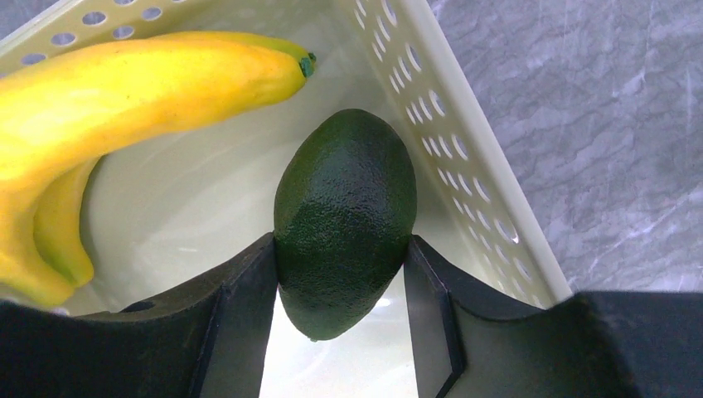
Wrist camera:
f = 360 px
To fit around the dark green avocado located at [345, 207], the fingers should spread 5 centimeters.
The yellow banana located at [113, 94] is at a depth of 11 centimeters.
At its longest, the dark green avocado located at [345, 207] measures roughly 9 centimeters.
